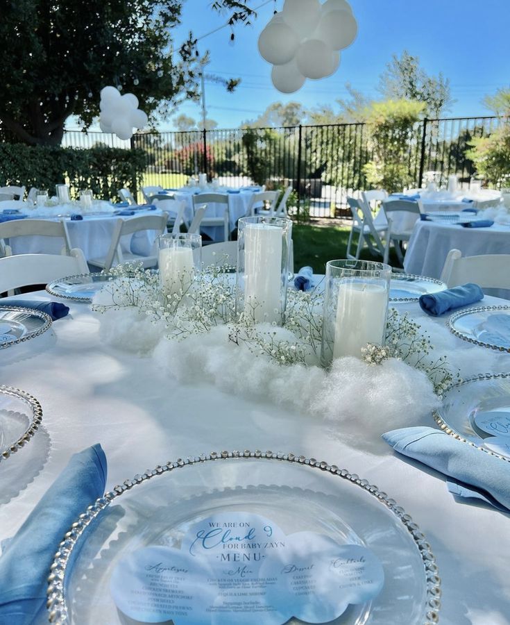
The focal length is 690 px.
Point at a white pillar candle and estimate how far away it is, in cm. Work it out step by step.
Position in the image: (263, 271)
Edge pixels: (262, 223), (264, 321)
Size in the image = sqrt((264 - 262)^2 + (321 - 223)^2) = 98 px
Real size: about 23.3 cm
Depth = focal length * real size / size in the image = 690 * 23.3 / 98 = 164.1 cm
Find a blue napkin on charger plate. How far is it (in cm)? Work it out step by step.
Position in the image: (450, 298)
Edge pixels: (420, 307), (481, 290)
Size in the image = sqrt((481 - 420)^2 + (307 - 290)^2) = 63 px
Real size: about 18.4 cm
Depth = focal length * real size / size in the image = 690 * 18.4 / 63 = 201.5 cm
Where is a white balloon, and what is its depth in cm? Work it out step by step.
Position in the image: (278, 43)
Edge pixels: (276, 64), (279, 21)
Size in the image = sqrt((279 - 276)^2 + (64 - 21)^2) = 43 px
Real size: about 27.8 cm
Depth = focal length * real size / size in the image = 690 * 27.8 / 43 = 446.1 cm
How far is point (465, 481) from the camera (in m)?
1.25
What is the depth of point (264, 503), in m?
1.20
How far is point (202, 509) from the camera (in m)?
1.19
